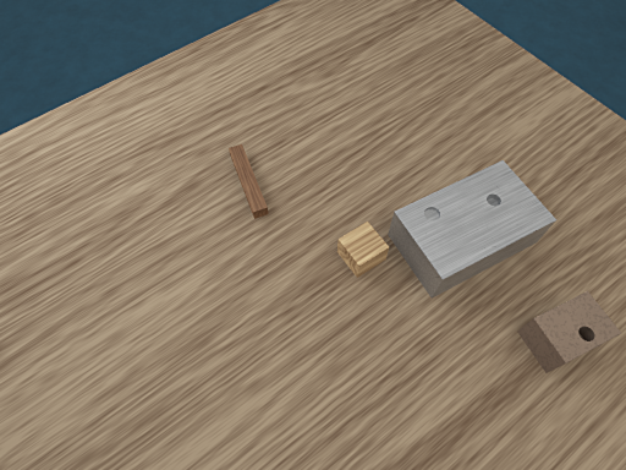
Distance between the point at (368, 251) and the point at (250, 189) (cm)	15.0
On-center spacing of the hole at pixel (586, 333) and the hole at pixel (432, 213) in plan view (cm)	16.8
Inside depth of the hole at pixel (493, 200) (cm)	0.7
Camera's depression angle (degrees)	62
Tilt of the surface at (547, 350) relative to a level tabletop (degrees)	90
